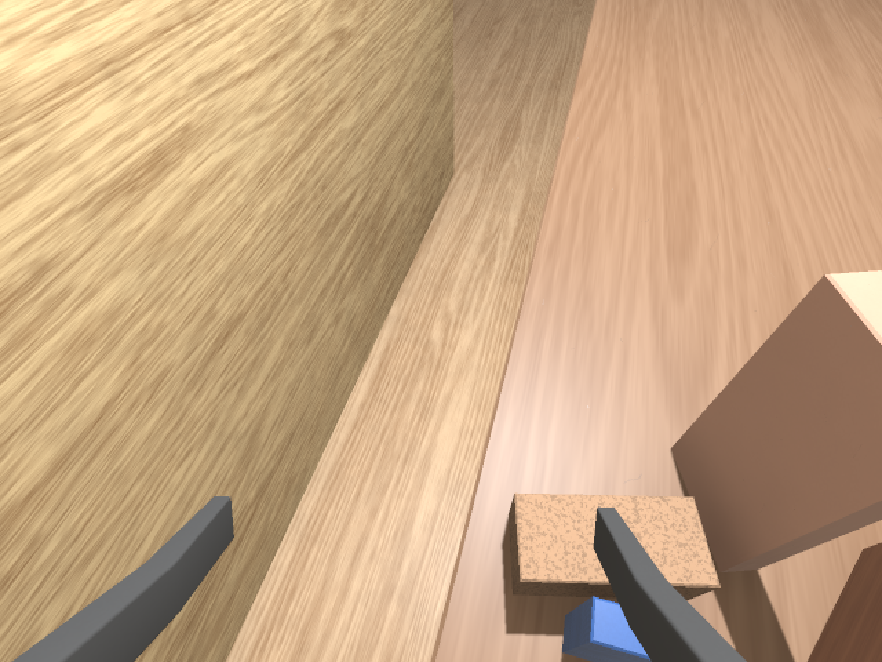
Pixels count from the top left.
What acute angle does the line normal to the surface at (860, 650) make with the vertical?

Approx. 90 deg

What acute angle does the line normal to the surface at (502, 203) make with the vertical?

Approx. 0 deg

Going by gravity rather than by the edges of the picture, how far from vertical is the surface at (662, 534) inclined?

Approx. 90 deg

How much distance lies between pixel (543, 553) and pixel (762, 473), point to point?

Approx. 9.0cm

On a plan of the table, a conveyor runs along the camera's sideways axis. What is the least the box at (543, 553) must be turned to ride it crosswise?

Approx. 86 deg

